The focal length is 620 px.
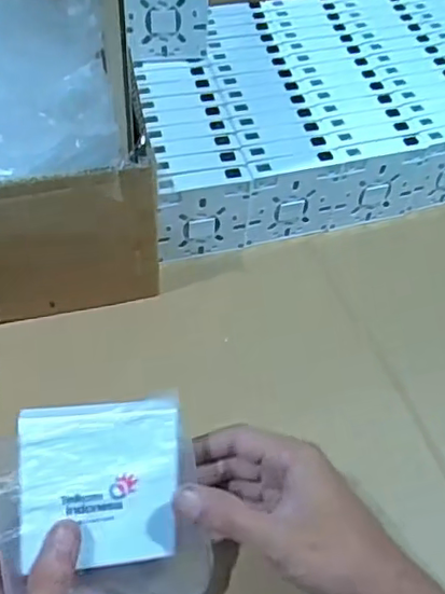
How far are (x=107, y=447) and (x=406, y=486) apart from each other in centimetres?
24.0

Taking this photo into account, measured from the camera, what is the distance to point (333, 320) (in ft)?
1.778

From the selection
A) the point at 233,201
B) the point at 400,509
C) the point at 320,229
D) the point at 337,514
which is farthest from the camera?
the point at 320,229

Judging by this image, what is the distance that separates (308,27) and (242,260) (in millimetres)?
287

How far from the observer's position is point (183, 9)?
58.3 centimetres

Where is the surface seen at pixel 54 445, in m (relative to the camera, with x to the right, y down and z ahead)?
(-0.089, 0.079, 0.332)

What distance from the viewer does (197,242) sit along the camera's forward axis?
562 mm

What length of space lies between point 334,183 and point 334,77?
13.4 centimetres

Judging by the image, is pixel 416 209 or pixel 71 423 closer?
pixel 71 423

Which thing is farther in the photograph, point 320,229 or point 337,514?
point 320,229

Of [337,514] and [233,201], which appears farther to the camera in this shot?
[233,201]

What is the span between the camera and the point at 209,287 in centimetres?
54.9

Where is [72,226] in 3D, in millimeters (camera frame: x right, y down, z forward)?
(-113, -53, 468)

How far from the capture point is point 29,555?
33.4 cm

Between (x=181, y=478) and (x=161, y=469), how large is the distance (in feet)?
0.050

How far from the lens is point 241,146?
54.6 centimetres

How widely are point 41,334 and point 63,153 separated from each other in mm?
147

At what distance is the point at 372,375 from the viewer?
1.657 feet

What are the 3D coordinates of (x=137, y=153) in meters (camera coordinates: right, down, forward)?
(-0.059, -0.099, 0.426)

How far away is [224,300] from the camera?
1.782 feet

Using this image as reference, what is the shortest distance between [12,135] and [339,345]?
316 millimetres

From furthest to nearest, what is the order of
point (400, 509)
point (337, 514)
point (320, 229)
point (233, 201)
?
point (320, 229), point (233, 201), point (400, 509), point (337, 514)

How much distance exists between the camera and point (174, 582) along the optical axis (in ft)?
1.209
